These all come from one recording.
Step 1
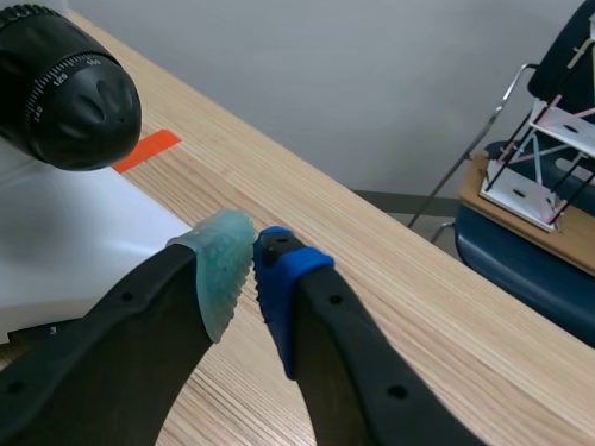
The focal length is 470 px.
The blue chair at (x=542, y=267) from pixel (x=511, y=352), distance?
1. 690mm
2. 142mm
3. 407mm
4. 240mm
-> 1
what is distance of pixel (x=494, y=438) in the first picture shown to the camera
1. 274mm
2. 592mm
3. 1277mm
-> 1
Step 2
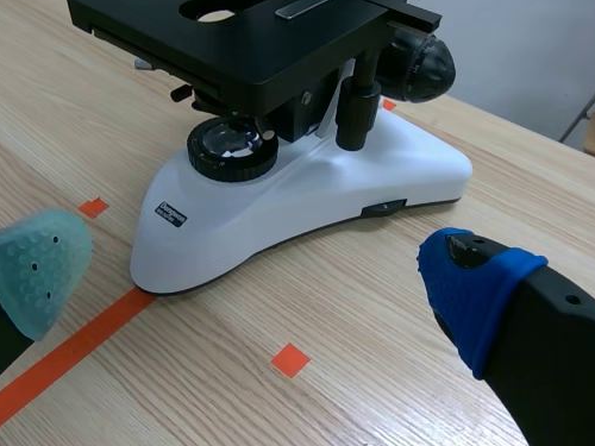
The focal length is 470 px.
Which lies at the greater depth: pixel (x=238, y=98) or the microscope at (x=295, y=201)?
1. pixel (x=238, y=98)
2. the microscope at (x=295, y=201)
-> 2
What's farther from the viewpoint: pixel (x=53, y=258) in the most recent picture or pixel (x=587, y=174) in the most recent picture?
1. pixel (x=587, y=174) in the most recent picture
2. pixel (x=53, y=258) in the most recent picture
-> 1
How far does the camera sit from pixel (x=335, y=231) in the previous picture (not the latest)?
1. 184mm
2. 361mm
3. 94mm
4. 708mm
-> 2
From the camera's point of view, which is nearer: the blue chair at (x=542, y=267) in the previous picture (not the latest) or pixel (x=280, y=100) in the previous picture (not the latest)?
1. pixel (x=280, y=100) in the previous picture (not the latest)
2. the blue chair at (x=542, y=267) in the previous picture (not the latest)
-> 2
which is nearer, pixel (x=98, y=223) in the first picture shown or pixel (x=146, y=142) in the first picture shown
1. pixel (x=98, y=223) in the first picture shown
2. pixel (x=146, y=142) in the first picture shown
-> 1
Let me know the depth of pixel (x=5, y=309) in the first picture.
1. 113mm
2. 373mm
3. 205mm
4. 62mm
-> 3
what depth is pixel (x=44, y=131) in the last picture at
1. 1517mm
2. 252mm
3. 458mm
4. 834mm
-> 3
